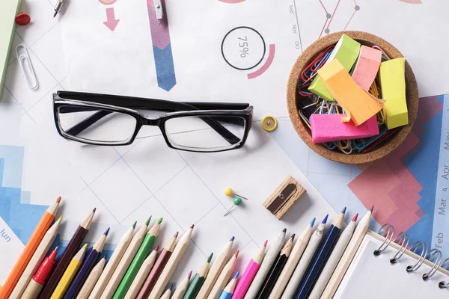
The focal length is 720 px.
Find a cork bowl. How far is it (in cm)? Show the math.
Pixel: (295, 99)
Edges: (300, 55), (400, 143)
Span in pixels = √((400 − 300)² + (143 − 55)²) = 133 px
True span ≈ 9.3 cm
Distance = focal length × true span / span in pixels = 720 × 9.3 / 133 = 50.3 cm
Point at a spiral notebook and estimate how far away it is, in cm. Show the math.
Pixel: (391, 275)
Edges: (347, 270), (447, 276)
Span in pixels = √((447 − 347)² + (276 − 270)²) = 100 px
True span ≈ 7.1 cm
Distance = focal length × true span / span in pixels = 720 × 7.1 / 100 = 51.1 cm
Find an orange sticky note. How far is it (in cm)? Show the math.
Pixel: (349, 93)
Edges: (325, 65), (370, 117)
Span in pixels = √((370 − 325)² + (117 − 65)²) = 69 px
True span ≈ 4.6 cm
Distance = focal length × true span / span in pixels = 720 × 4.6 / 69 = 48.0 cm
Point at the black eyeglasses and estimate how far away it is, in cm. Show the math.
Pixel: (132, 118)
Edges: (53, 112), (249, 128)
Span in pixels = √((249 − 53)² + (128 − 112)²) = 197 px
True span ≈ 14.4 cm
Distance = focal length × true span / span in pixels = 720 × 14.4 / 197 = 52.6 cm
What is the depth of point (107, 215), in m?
0.53
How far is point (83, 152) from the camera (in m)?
0.54
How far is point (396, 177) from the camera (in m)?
0.53
